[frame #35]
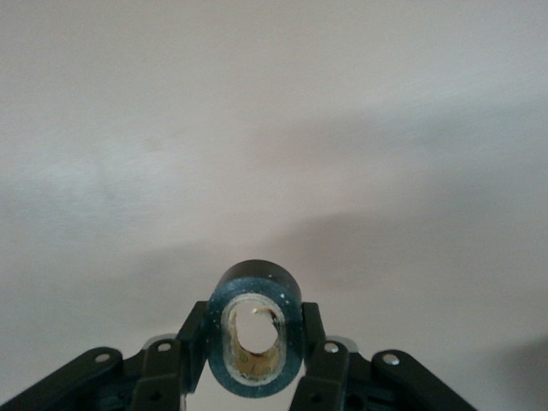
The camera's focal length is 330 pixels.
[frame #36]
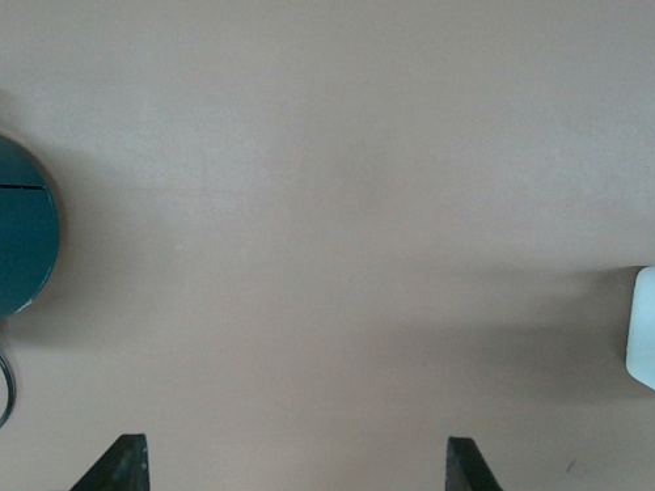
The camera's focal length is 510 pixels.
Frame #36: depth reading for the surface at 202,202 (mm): 610
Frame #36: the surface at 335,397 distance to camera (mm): 629
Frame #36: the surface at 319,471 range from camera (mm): 636
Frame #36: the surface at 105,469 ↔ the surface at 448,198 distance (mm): 536
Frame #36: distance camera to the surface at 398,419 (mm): 631
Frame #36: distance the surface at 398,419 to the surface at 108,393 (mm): 370
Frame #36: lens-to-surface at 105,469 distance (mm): 123
